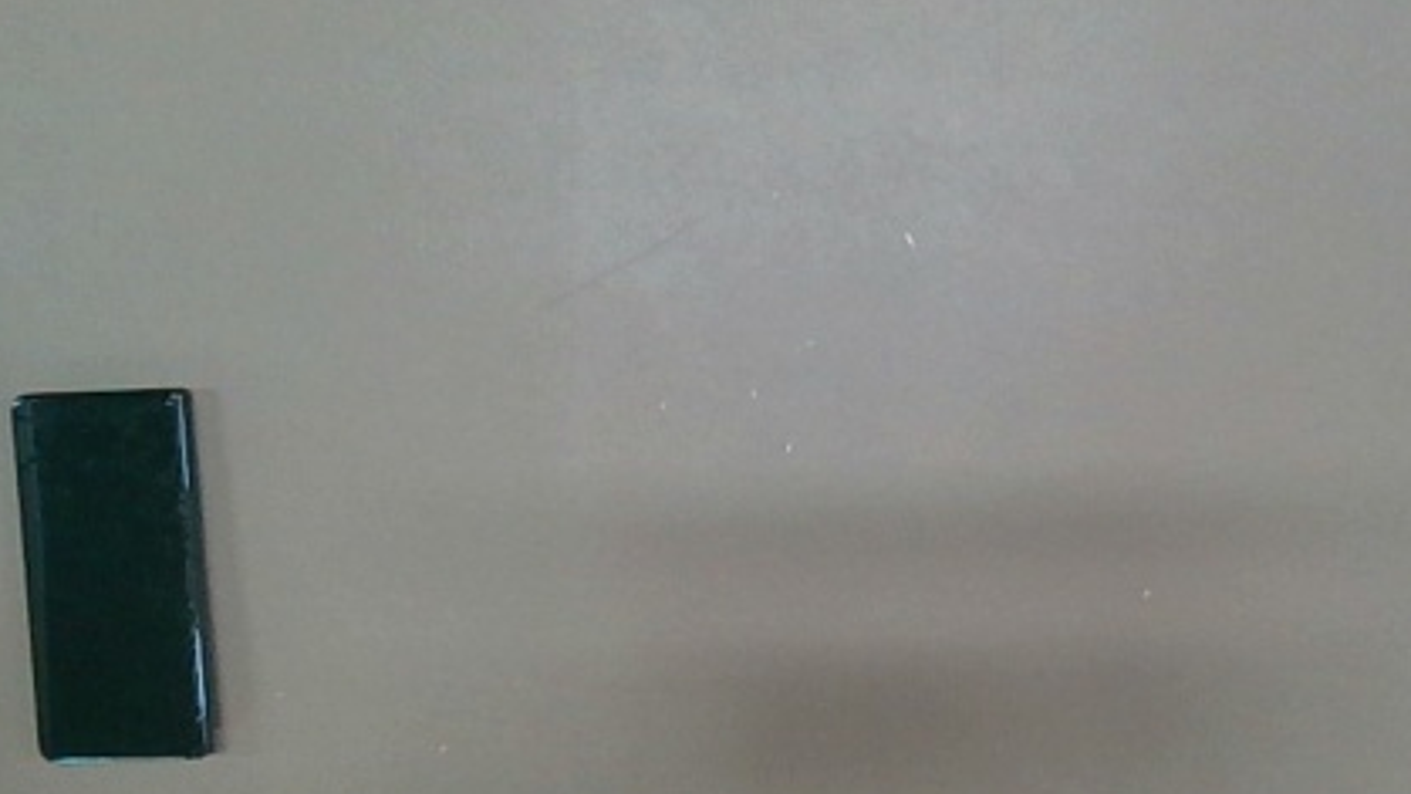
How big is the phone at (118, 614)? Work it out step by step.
True size ~ 15.7 cm
Opposite edges: (101, 392), (129, 756)
Apparent size = sqrt((129 - 101)**2 + (756 - 392)**2) = 365 px
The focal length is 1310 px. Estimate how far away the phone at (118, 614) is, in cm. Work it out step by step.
Depth = focal length * true size / apparent size = 1310 * 15.7 / 365 = 56.3 cm
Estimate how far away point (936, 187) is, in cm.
54.0
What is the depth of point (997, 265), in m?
0.543
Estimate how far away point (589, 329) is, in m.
0.546
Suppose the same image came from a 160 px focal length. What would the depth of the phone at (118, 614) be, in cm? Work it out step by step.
Depth = focal length * true size / apparent size = 160 * 15.7 / 365 = 6.9 cm
